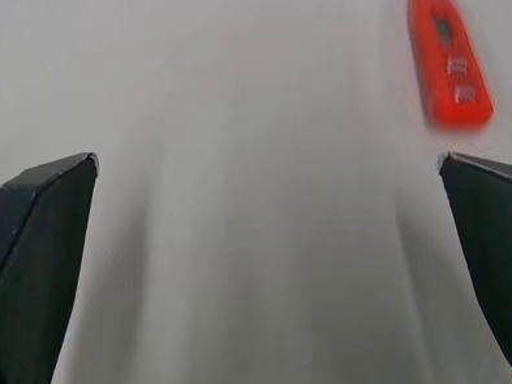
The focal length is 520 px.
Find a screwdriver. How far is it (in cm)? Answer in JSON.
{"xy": [452, 85], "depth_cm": 15.8}
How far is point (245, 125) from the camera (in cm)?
16.8
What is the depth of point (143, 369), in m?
0.12
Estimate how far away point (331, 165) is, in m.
0.16
